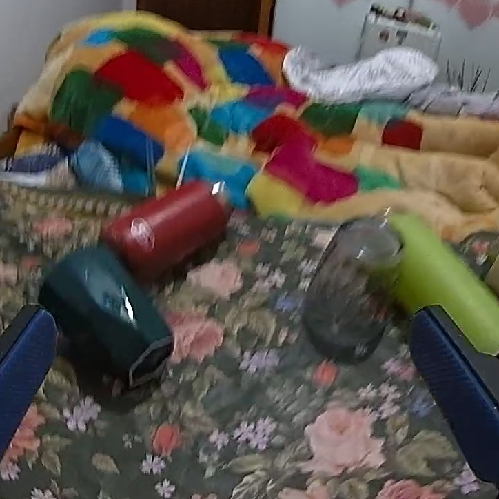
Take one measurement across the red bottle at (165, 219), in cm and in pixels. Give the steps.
Physical span ≈ 5.7 cm
Opposite edges: (153, 199), (187, 257)
Span in pixels = √((187 - 153)² + (257 - 199)²) = 67 px
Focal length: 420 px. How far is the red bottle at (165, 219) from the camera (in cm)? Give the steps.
Distance from the camera = focal length · physical span / span in pixels = 420 · 5.7 / 67 = 35.7 cm
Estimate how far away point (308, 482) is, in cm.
21.7
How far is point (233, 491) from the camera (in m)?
0.211
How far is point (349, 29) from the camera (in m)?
2.022
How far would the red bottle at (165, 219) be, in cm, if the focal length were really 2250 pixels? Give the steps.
Distance from the camera = focal length · physical span / span in pixels = 2250 · 5.7 / 67 = 191.4 cm
